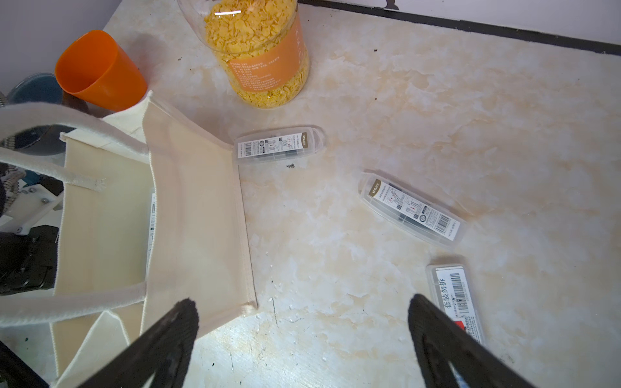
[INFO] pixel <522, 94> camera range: 13 in
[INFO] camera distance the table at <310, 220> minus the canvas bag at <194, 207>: 3 in
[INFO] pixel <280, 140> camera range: 13 in
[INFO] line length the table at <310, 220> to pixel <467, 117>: 11 in
